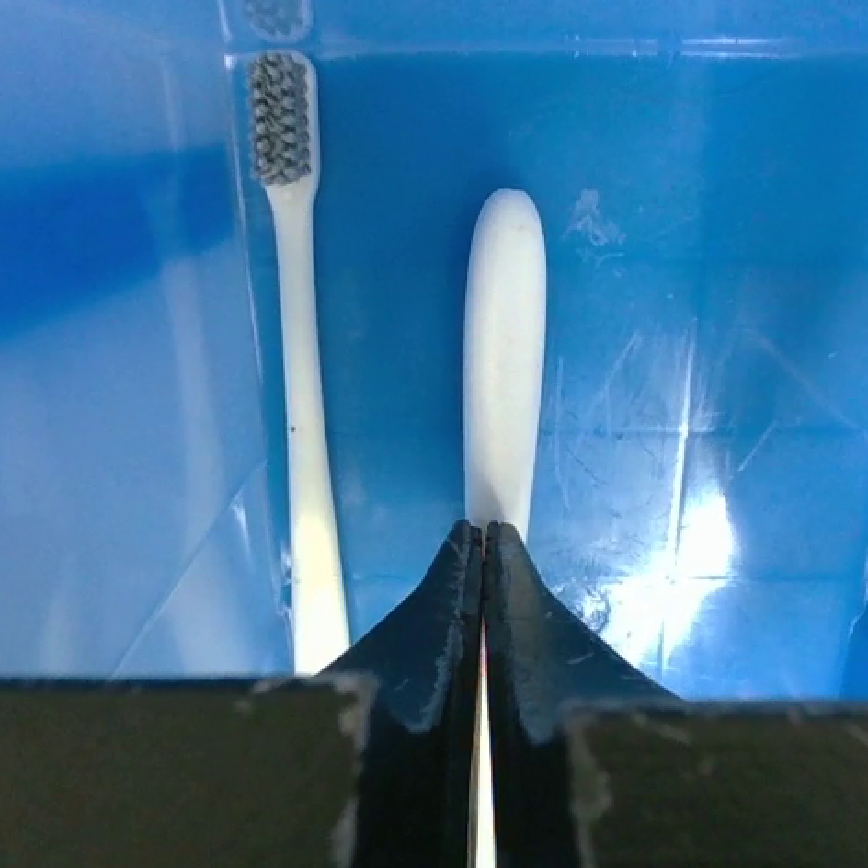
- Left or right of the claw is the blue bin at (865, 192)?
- Right.
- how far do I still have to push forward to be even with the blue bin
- 0.04 metres.
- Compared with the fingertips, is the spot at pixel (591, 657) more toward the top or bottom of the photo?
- Bottom.
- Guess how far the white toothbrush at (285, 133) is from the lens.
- 0.13 metres.
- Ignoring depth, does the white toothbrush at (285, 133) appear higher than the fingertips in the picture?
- Yes.
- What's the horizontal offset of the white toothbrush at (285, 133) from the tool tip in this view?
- Left 0.03 metres.
